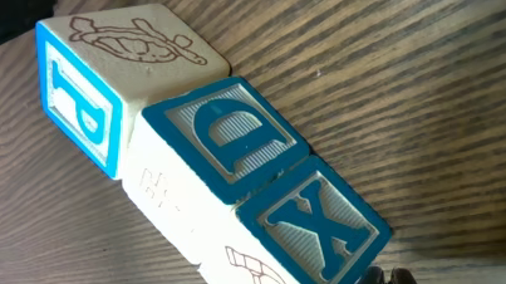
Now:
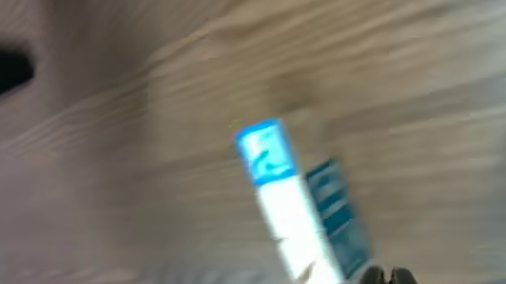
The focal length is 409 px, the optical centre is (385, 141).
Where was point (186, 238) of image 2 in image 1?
[92, 259]
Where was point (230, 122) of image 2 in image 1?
hidden
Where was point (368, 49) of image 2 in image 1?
out of view
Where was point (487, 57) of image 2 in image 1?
out of view
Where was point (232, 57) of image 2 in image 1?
out of view
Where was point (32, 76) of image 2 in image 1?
out of view
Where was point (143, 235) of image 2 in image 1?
[54, 261]
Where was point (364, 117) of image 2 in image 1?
out of view
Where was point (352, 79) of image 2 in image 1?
out of view
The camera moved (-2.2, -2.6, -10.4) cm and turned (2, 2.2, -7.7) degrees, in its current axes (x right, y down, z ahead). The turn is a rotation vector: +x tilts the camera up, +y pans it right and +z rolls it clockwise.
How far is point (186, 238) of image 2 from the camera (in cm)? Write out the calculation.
In image 1: (92, 259)
Lens distortion: small
Without the rotation = (92, 259) rotated by (-2, -2.2, 7.7) degrees = (50, 235)
Shift in x = 50 − 186 = -136 px
Pixels from centre = 50 − 385 = -335 px
Depth = (focal length × move right − pixels from centre × move ahead) ÷ shift = (409 × (-2.2) − (-335) × (-10.4)) ÷ (-136) = (-899.8 − 3484) ÷ (-136) = -4383.8 ÷ (-136) = 32.2 cm
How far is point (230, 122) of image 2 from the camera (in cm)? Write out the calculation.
In image 1: hidden, so can't triangulate
Depth ≈ 25.3 cm
